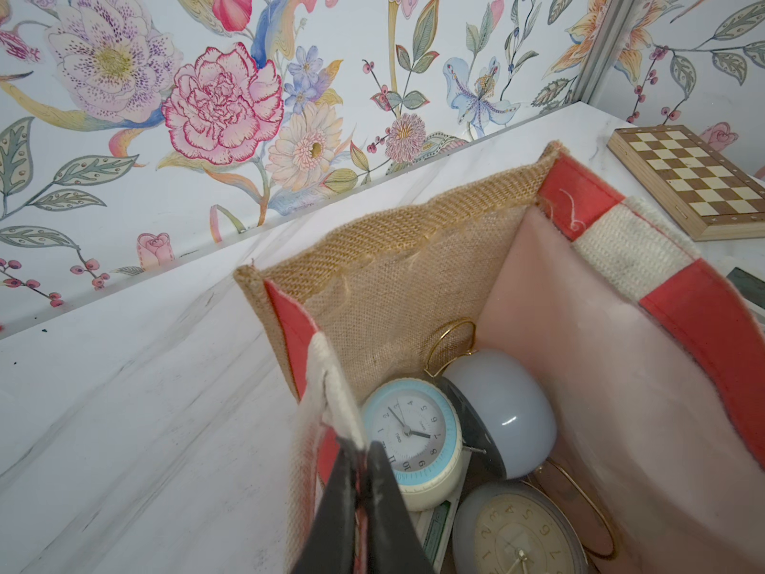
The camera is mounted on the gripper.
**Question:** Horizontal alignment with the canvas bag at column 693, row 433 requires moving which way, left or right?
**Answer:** right

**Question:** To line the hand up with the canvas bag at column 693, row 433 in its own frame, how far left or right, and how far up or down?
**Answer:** 16.1 cm right, 4.5 cm down

